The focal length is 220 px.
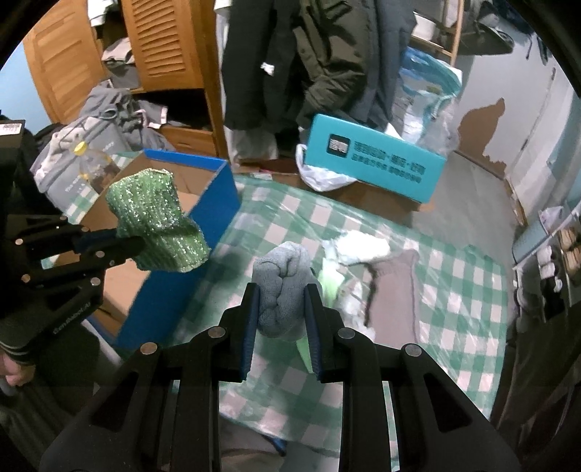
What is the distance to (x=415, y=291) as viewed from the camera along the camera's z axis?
29.1 cm

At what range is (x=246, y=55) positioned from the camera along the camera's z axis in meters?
0.443

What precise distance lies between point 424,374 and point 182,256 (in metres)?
0.192

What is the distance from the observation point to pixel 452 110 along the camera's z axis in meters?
0.333

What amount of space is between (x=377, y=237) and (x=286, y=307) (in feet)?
1.015

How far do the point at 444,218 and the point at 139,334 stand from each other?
1169mm

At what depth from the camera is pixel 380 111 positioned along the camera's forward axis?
43.5 cm

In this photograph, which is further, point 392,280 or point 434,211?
point 434,211

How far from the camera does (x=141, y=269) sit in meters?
0.191

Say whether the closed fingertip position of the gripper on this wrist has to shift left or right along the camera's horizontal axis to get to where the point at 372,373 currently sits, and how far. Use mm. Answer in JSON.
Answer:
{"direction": "right", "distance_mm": 26}

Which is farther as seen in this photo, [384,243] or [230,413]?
[384,243]

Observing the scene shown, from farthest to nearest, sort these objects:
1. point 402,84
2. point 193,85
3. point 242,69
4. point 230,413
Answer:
point 193,85 → point 242,69 → point 402,84 → point 230,413

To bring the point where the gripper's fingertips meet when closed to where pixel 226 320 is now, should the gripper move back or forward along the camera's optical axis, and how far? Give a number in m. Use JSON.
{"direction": "back", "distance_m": 0.043}

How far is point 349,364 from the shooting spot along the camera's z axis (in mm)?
62

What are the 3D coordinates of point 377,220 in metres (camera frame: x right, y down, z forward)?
(0.177, -0.027, 0.386)

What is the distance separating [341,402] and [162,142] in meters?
1.157

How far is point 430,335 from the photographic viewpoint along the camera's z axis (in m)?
0.288

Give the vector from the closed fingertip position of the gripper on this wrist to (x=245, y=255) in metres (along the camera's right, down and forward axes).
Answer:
(-0.059, -0.003, 0.226)

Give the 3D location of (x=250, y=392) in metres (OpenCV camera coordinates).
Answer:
(-0.042, 0.213, 0.246)

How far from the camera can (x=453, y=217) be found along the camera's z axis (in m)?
0.870

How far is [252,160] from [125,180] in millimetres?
784

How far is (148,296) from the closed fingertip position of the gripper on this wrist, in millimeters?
188

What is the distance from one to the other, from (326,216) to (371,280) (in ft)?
0.456

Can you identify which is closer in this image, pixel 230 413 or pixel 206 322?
pixel 230 413

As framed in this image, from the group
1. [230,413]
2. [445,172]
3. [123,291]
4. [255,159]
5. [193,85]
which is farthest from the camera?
[445,172]

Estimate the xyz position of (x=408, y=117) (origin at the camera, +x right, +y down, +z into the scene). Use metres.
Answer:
(0.310, -0.287, 0.429)

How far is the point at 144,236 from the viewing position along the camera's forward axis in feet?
0.530
